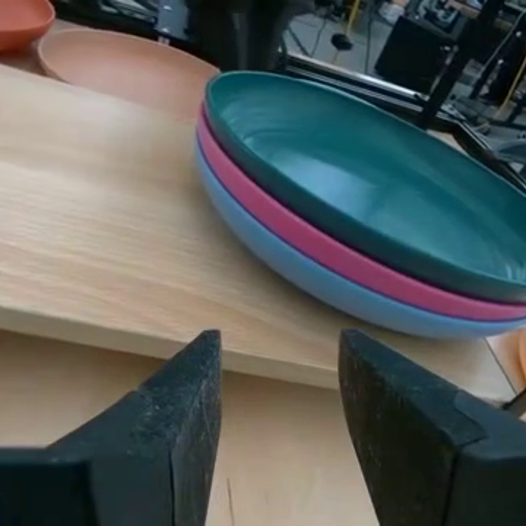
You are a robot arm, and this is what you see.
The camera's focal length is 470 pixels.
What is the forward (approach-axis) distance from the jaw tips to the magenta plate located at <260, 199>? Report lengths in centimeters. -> The magenta plate located at <260, 199> is 7.8 cm ahead.
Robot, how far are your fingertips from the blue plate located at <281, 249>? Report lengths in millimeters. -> 75 mm away.
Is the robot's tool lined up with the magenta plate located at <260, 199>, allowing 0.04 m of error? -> Yes.
